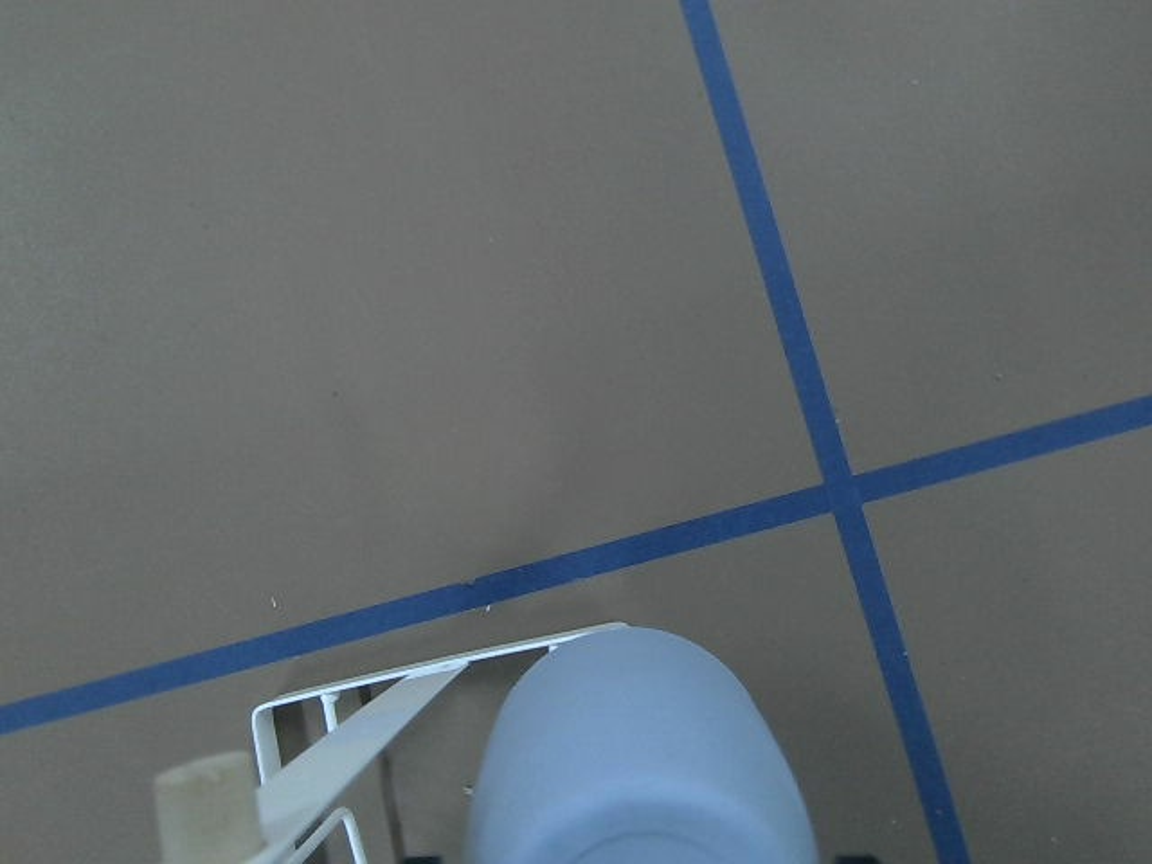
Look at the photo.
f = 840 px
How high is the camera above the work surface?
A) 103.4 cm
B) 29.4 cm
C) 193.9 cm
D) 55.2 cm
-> B
